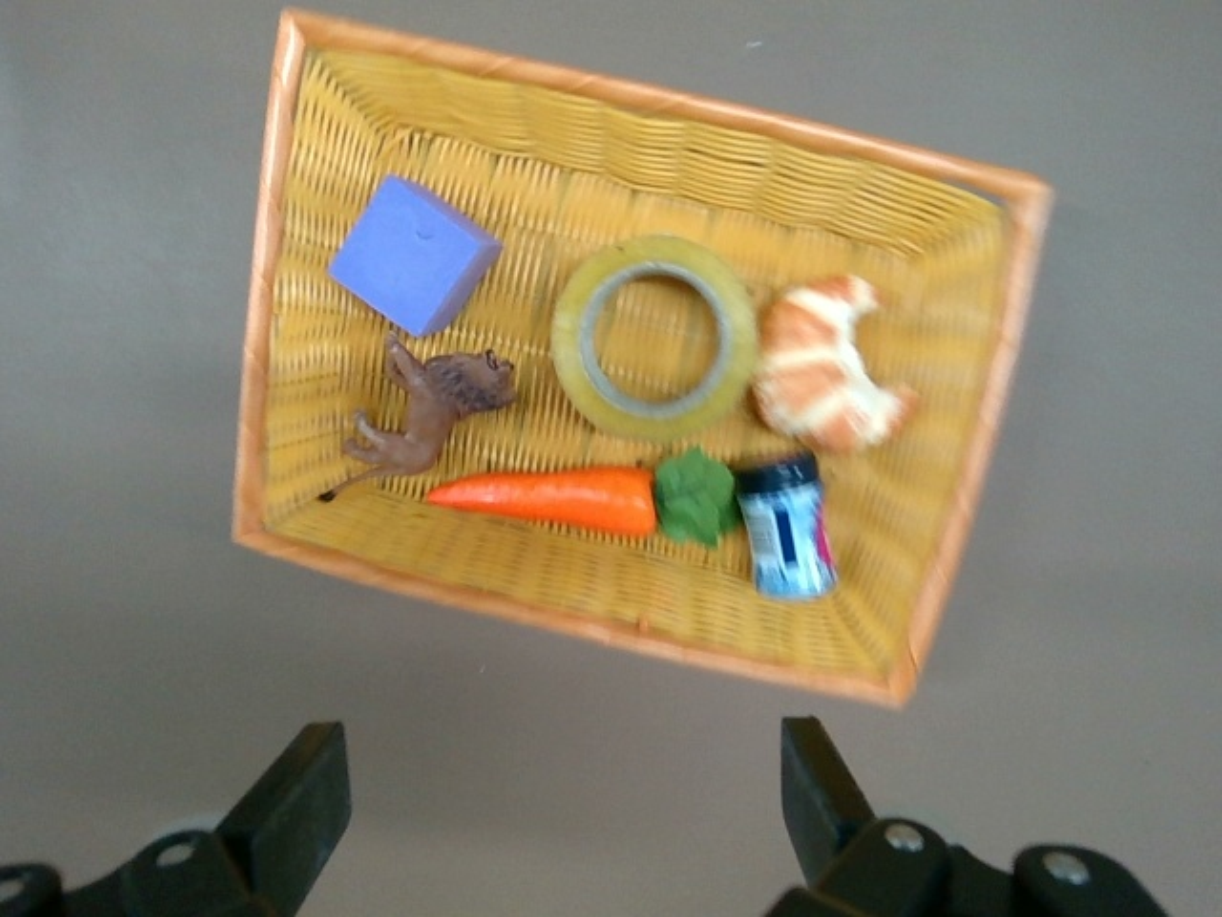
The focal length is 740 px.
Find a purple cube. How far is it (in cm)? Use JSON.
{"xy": [413, 256], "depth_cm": 38.2}
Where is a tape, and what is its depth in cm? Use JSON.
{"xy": [652, 256], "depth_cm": 38.9}
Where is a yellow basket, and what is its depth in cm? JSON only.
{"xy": [569, 163], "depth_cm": 42.2}
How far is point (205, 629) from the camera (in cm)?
49.8
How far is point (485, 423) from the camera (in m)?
0.460
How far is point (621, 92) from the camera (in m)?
0.360
